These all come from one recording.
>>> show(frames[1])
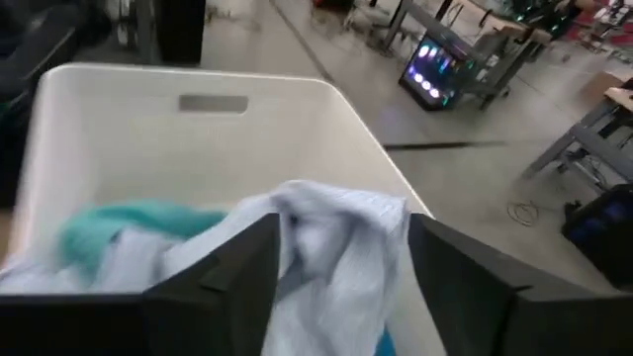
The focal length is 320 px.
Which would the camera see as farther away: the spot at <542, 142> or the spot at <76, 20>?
The spot at <542, 142>, by depth.
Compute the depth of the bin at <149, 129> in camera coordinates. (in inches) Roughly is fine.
13 inches.
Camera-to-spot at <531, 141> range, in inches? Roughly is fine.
The camera is 128 inches from the spot at <531, 141>.
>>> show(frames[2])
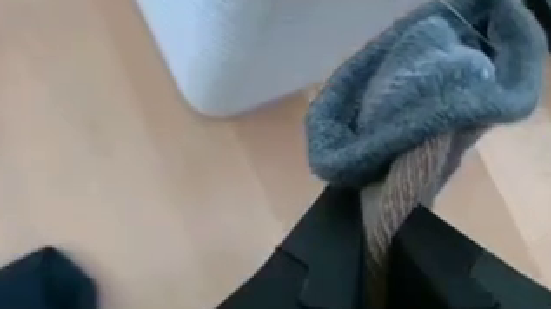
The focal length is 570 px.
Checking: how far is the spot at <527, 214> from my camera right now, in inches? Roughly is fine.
14 inches, roughly.
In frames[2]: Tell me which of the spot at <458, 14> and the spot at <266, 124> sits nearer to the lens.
The closer one is the spot at <458, 14>.
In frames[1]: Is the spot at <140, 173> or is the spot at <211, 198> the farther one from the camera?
I think the spot at <211, 198>.
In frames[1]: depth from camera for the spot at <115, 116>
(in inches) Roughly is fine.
Depth: 12 inches.
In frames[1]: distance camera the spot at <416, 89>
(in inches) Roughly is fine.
The spot at <416, 89> sits about 124 inches away.
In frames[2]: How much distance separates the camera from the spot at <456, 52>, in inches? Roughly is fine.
Maybe 4 inches.
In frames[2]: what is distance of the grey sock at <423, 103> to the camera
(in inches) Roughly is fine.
The depth is 4 inches.
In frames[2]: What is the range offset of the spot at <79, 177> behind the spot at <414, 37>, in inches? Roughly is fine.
Around 8 inches, I think.
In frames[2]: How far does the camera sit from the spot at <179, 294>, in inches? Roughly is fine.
Looks like 12 inches.
